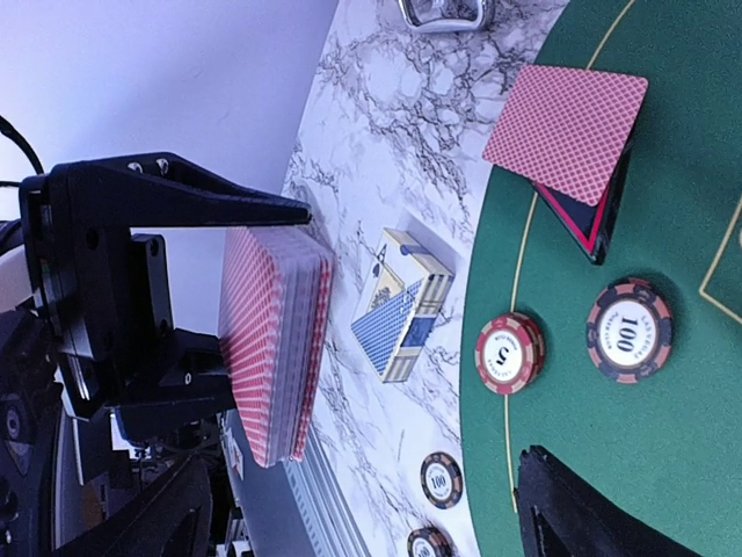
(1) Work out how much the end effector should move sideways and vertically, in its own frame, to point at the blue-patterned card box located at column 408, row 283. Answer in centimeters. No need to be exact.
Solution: Go 3cm to the right and 3cm down.
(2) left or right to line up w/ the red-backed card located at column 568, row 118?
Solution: Right, I think.
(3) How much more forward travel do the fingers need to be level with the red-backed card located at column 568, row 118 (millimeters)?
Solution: About 116mm along the axis.
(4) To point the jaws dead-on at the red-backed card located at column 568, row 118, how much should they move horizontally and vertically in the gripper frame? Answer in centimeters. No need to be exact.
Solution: Go 10cm to the right and 8cm up.
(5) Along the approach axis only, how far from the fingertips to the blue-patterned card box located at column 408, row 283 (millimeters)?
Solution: Looks like 165mm.
